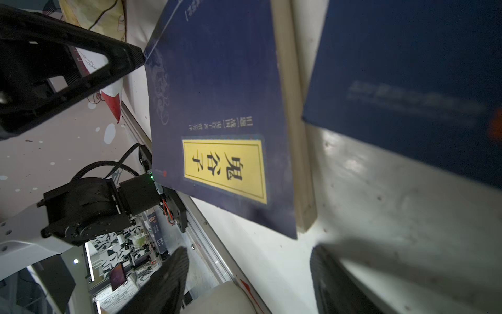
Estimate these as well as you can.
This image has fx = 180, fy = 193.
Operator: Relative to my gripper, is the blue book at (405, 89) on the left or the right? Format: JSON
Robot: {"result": "right"}
